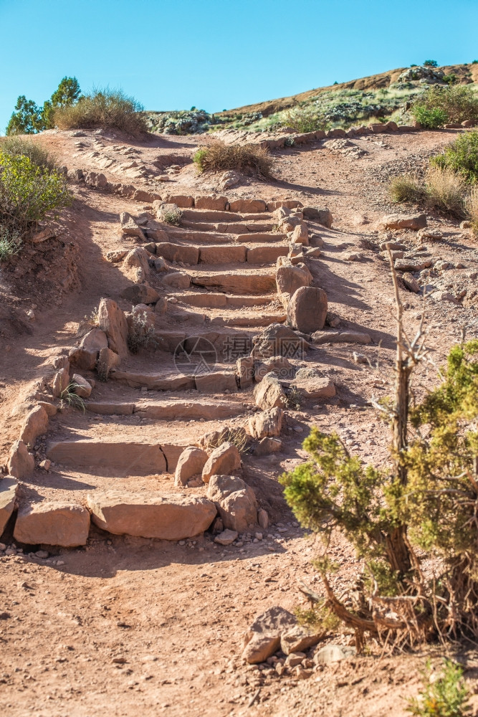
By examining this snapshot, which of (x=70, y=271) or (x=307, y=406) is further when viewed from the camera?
(x=70, y=271)

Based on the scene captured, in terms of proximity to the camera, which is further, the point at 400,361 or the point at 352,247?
the point at 352,247

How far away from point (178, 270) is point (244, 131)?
1049 centimetres

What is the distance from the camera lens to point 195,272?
9250 mm

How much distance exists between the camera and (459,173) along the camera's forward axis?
1288 centimetres

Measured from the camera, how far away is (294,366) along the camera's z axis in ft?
22.2

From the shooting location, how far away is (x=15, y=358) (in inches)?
260

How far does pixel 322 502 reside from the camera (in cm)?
272

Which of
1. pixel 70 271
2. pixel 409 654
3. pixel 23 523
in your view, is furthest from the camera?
pixel 70 271

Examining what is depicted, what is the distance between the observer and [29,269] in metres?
8.22

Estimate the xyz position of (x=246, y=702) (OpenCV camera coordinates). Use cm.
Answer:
(3, 152, 277)

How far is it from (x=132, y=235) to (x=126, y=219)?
44 cm

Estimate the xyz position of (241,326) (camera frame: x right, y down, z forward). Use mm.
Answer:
(28, -412, 8070)

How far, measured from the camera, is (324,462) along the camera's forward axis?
283 centimetres

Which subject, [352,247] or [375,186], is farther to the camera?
[375,186]

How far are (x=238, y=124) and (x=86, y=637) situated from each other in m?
22.1

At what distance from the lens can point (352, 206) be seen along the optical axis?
12.5m

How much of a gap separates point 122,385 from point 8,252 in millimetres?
2716

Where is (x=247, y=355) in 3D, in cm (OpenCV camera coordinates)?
(10, -4, 739)

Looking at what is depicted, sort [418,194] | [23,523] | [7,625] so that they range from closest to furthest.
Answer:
[7,625] < [23,523] < [418,194]

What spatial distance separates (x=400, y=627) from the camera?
265 cm

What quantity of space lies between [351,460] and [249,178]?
11213 millimetres

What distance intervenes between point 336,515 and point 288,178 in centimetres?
1214
